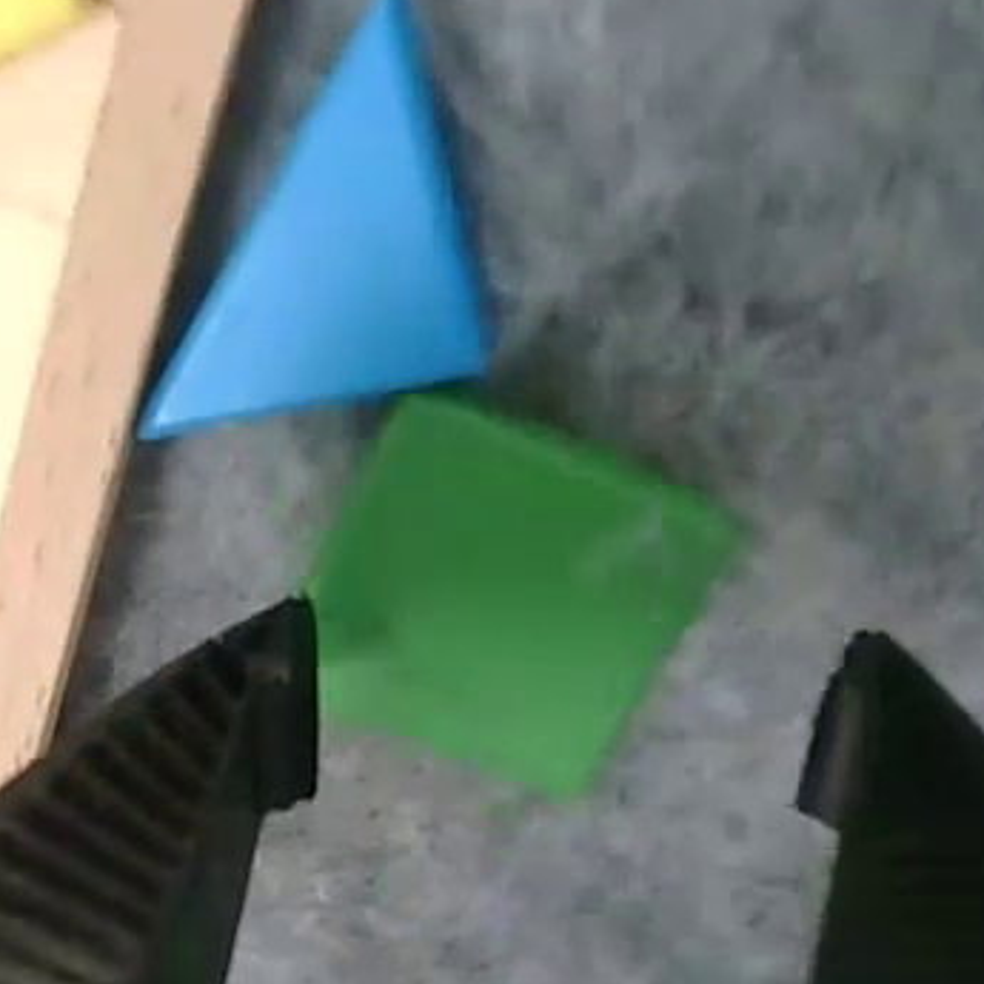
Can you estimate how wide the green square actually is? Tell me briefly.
Roughly 3.4 cm.

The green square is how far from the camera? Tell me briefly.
12.4 cm from the camera.

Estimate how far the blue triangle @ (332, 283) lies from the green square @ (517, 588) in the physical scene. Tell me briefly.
My estimate is 3.5 cm.

